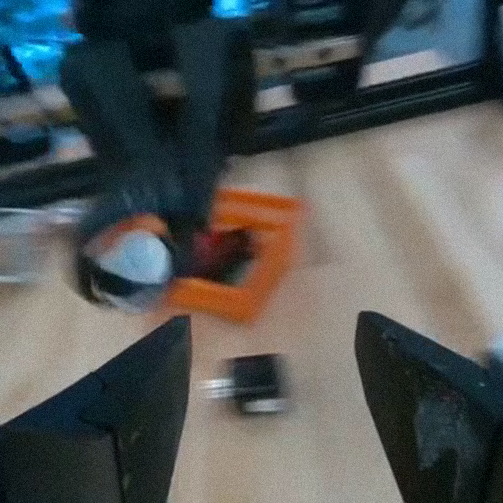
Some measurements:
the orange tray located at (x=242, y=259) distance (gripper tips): 29.7 cm
